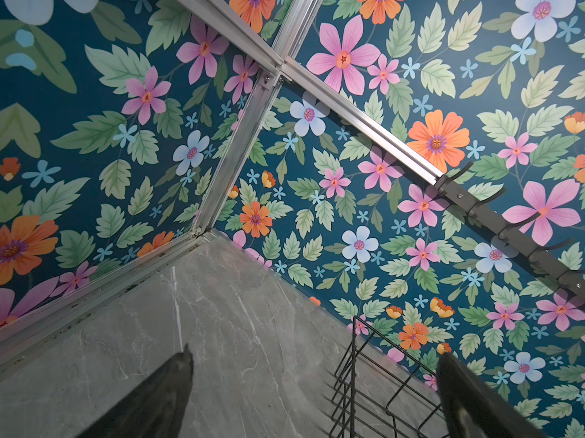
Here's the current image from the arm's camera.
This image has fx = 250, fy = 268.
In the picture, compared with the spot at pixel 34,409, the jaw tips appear higher.
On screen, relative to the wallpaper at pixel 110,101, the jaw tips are lower.
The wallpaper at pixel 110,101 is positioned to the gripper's left.
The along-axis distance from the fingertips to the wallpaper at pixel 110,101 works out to 9.8 in.
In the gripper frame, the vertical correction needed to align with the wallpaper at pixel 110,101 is 3.1 in up.
